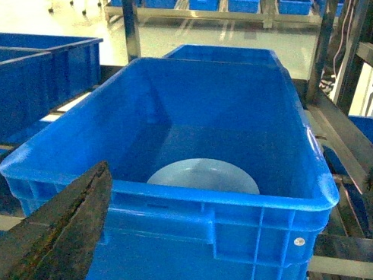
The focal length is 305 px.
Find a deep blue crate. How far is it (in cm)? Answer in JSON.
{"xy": [280, 207], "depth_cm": 24.9}
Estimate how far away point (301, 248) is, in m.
0.28
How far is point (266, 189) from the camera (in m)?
0.53
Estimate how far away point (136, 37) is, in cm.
106.8
